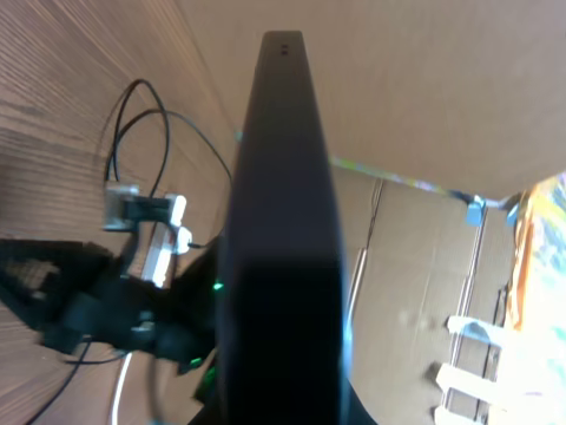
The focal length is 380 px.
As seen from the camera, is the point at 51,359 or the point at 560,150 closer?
the point at 51,359

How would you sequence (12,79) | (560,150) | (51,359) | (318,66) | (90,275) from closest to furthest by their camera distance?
(90,275), (12,79), (51,359), (318,66), (560,150)

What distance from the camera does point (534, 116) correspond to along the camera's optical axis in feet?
2.049

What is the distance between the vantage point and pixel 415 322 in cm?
106.3

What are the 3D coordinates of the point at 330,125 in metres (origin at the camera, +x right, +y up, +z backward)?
(0.111, 0.201, -0.886)

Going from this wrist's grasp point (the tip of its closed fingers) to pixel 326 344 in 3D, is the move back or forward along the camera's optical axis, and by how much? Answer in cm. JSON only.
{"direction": "back", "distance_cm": 4.4}

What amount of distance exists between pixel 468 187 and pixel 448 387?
55.1 centimetres

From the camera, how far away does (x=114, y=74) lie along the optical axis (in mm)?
467

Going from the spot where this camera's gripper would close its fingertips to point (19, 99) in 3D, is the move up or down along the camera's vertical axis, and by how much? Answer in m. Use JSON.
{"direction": "up", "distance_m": 0.133}

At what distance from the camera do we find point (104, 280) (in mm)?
295

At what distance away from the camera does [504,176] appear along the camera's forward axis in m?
0.897

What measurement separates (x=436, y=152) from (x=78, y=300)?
0.796m

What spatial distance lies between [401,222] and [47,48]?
0.953 m

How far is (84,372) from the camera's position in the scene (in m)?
0.579

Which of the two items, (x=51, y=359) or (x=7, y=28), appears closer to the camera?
(x=7, y=28)

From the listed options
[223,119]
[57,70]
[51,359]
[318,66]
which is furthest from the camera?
[223,119]

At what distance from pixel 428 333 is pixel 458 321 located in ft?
0.294

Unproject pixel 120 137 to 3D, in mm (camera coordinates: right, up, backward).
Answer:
(-215, 100, -512)

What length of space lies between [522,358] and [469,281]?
249 millimetres

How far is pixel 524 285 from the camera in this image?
1063 mm

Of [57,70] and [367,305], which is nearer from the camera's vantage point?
[57,70]

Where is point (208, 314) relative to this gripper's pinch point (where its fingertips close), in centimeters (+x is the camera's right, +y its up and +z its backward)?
(-6.2, -4.9, -21.9)

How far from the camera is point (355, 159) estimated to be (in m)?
1.064

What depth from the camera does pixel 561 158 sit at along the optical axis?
2.410 feet

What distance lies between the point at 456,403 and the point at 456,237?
452 mm

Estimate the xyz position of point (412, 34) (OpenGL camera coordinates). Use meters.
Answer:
(0.179, 0.246, -0.524)

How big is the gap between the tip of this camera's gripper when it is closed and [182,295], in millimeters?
245
